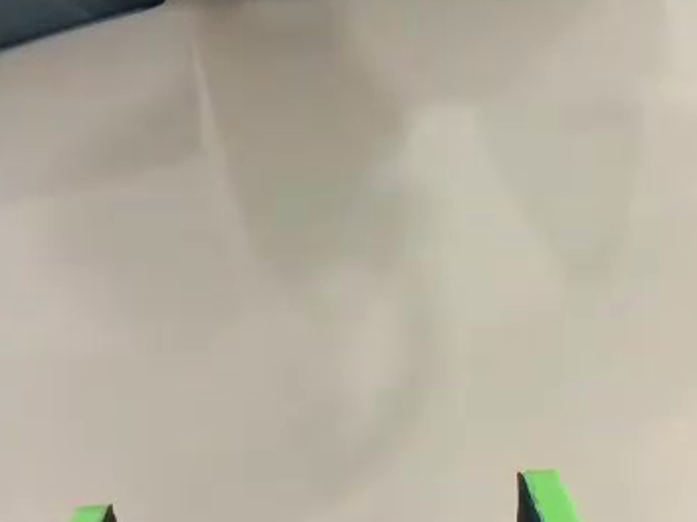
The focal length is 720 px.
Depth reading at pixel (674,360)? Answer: 14.5in
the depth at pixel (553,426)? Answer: 14.6in
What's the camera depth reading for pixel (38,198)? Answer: 12.1in
